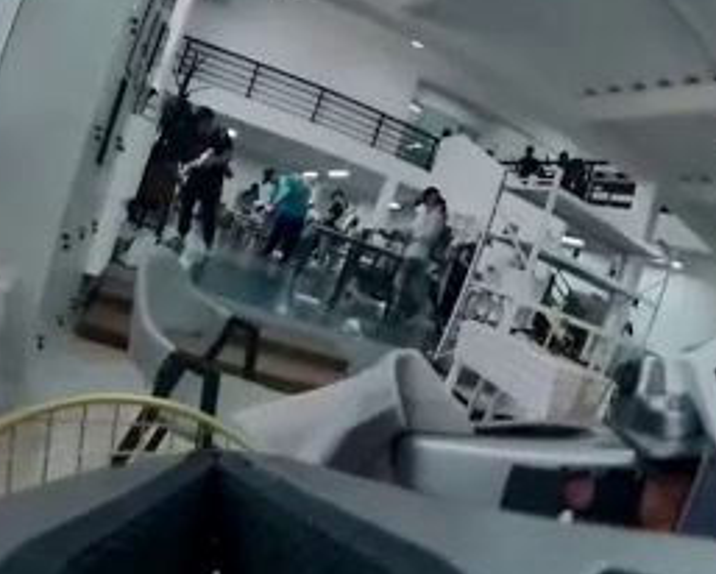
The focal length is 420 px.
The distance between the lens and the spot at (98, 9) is 1150 mm.
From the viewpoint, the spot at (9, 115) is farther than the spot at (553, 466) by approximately 952 mm.
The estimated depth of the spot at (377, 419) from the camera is 195 mm.
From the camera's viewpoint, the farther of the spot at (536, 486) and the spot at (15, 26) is the spot at (15, 26).
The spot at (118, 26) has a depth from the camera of 1208 mm.
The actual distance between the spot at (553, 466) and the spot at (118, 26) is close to 1753 mm.
